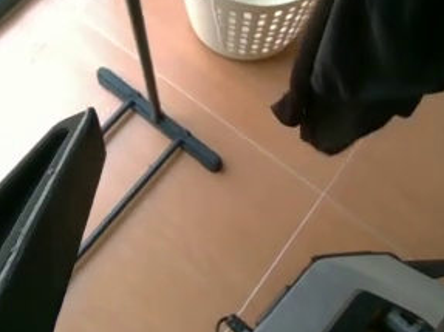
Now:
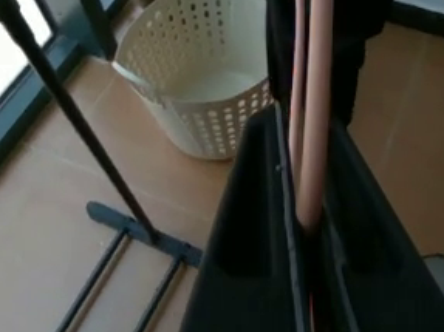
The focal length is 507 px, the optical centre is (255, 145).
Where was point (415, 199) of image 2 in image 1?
[407, 146]
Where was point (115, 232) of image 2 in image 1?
[121, 102]
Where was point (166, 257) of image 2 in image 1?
[165, 138]
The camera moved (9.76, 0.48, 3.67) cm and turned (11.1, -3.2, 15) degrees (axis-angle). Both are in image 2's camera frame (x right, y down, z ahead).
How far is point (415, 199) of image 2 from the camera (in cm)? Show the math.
In image 1: (407, 146)
Lens distortion: small
Without the rotation = (407, 146) rotated by (-11.1, 3.2, -15) degrees = (448, 200)
Disparity in x = 448 - 415 = 33 px
Pixels from centre = 448 - 255 = 193 px
Depth = (focal length × move right - pixels from centre × move ahead) / disparity = (507 × 9.76 - 193 × 3.67) / 33 = (4948.32 - 708.31) / 33 = 4240.01 / 33 = 128.5 cm
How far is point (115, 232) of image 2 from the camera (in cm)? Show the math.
In image 1: (121, 102)
Lens distortion: small
Without the rotation = (121, 102) rotated by (-11.1, 3.2, -15) degrees = (156, 232)
Disparity in x = 156 - 115 = 41 px
Pixels from centre = 156 - 255 = -99 px
Depth = (focal length × move right - pixels from centre × move ahead) / disparity = (507 × 9.76 - (-99) × 3.67) / 41 = (4948.32 - (-363.33)) / 41 = 5311.65 / 41 = 129.6 cm
